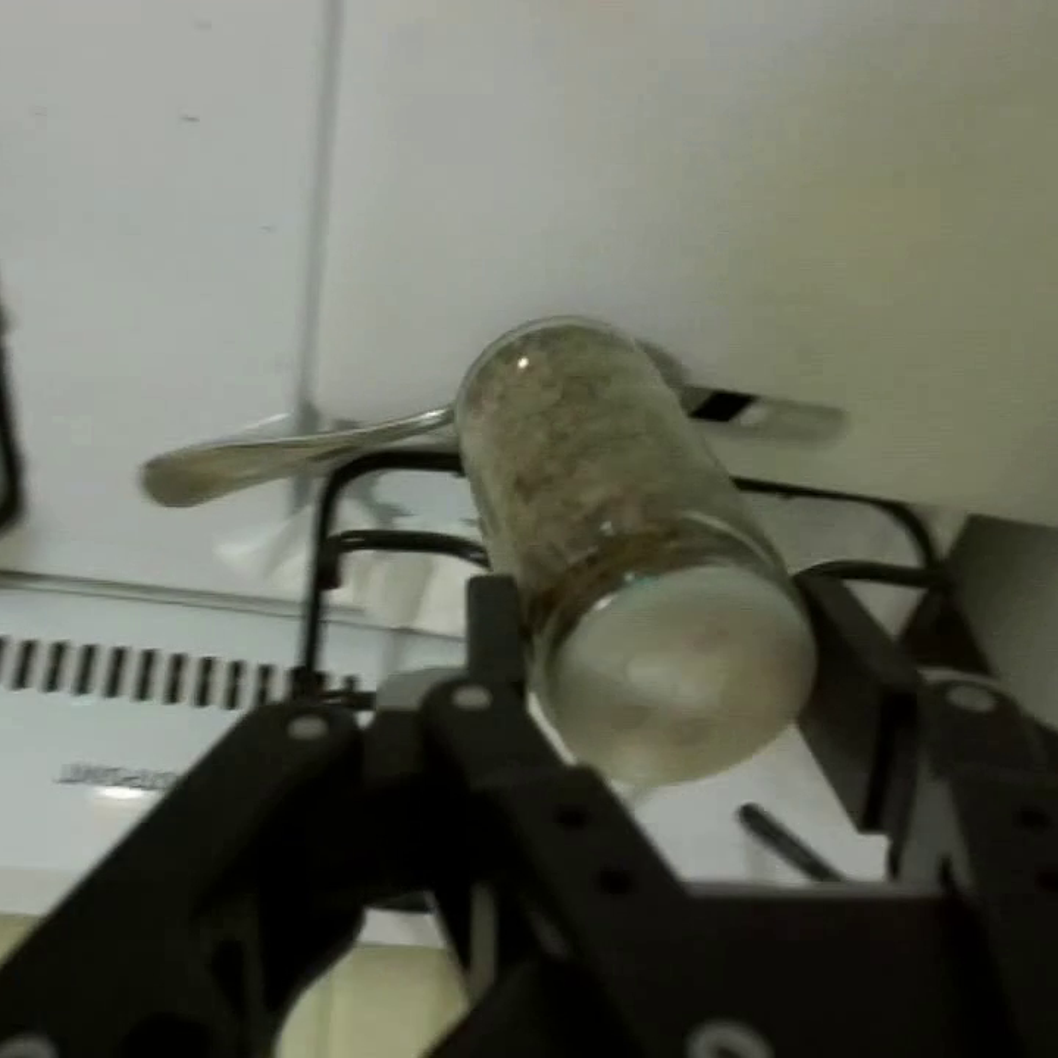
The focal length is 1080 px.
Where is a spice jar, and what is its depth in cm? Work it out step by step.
Position in the image: (601, 457)
Opposite edges: (517, 587), (745, 505)
Size in pixels = √((745 - 517)² + (587 - 505)²) = 242 px
True size ≈ 3.8 cm
Distance from the camera = focal length × true size / size in pixels = 1080 × 3.8 / 242 = 17.0 cm
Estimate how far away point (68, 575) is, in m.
0.42
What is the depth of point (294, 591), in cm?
42.8
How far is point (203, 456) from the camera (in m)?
0.39
